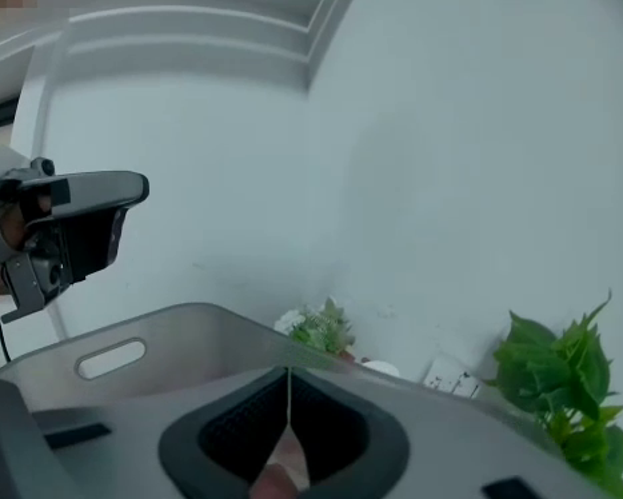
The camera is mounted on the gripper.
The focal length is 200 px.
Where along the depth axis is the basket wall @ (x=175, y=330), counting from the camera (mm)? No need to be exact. 196 mm
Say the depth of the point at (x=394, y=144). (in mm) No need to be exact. 362 mm
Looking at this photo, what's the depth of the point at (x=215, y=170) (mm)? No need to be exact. 550 mm
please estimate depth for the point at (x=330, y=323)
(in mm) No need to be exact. 435 mm
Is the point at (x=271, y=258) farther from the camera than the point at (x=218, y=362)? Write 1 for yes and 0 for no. 1
